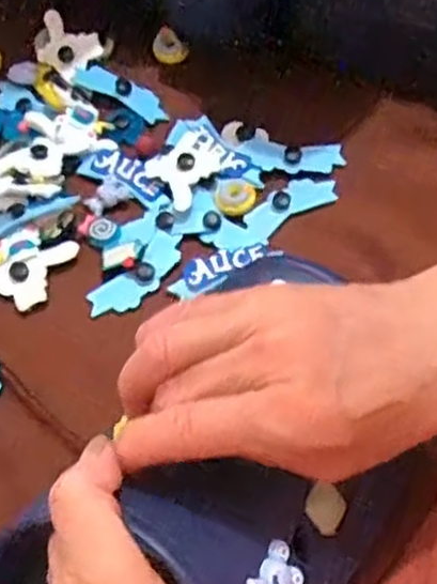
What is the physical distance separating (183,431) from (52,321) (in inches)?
7.57

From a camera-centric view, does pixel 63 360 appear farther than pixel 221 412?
Yes

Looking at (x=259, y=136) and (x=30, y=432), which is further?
(x=259, y=136)

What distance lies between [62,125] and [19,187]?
0.191ft

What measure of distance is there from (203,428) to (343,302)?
0.07 meters

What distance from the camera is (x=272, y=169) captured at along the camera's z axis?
0.47 metres

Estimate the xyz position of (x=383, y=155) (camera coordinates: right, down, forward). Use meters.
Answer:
(0.104, -0.086, 0.489)

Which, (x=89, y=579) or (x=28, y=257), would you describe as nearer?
(x=89, y=579)

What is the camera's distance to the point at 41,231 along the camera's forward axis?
0.45m

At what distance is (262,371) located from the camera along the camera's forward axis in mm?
244

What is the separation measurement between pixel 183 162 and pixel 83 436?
0.17m

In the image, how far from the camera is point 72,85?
500 millimetres

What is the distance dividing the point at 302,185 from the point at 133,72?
0.472 ft

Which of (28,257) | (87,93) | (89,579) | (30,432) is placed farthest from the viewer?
(87,93)

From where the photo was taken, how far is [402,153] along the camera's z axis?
0.49 metres

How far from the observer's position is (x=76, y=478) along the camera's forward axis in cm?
25.6

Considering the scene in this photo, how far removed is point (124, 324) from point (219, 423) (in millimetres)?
185

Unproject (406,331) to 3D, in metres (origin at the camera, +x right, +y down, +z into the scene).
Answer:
(0.064, 0.013, 0.261)

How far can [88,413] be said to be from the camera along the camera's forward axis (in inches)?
15.62

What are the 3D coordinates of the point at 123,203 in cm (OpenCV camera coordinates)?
(-5.5, -5.1, 45.9)

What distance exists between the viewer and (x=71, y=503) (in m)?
0.25

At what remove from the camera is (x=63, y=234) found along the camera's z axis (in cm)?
44.7

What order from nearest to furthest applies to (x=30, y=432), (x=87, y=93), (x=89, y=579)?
(x=89, y=579), (x=30, y=432), (x=87, y=93)
